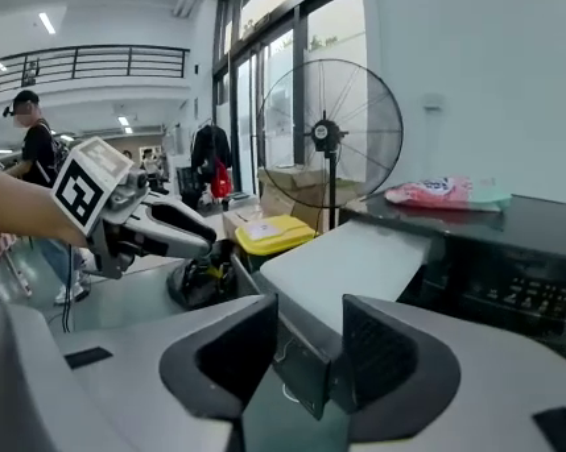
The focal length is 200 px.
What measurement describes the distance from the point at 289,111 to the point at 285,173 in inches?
39.31

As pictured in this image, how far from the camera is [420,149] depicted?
0.812 metres

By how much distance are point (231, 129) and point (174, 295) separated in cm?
267.3

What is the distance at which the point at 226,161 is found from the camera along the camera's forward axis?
3.087m

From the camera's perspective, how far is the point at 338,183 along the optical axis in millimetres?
1133

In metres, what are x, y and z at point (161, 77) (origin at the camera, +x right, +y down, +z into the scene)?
(-2.993, -3.355, 3.635)

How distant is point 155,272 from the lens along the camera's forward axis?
1685mm

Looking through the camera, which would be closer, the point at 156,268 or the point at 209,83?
the point at 156,268

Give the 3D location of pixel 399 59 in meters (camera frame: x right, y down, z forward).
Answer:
(0.592, -0.871, 0.722)

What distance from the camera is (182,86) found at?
3.964 metres

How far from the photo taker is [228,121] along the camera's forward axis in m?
3.148

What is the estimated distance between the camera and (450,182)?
33.3cm

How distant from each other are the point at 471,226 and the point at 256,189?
2.738 metres

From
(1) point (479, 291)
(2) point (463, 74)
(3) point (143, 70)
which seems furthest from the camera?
(3) point (143, 70)

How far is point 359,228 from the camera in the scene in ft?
1.241

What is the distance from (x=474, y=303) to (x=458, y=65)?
102.5 cm

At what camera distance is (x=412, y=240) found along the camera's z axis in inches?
11.86

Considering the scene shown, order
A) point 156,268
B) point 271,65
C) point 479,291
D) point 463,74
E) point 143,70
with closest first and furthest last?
point 479,291
point 463,74
point 156,268
point 271,65
point 143,70

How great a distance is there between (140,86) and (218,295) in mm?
5001

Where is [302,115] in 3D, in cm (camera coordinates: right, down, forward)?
(17.5, -109.4, 178.1)

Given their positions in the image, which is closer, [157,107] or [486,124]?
[486,124]

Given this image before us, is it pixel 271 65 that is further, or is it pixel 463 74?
pixel 271 65

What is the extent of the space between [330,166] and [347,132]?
0.207 meters
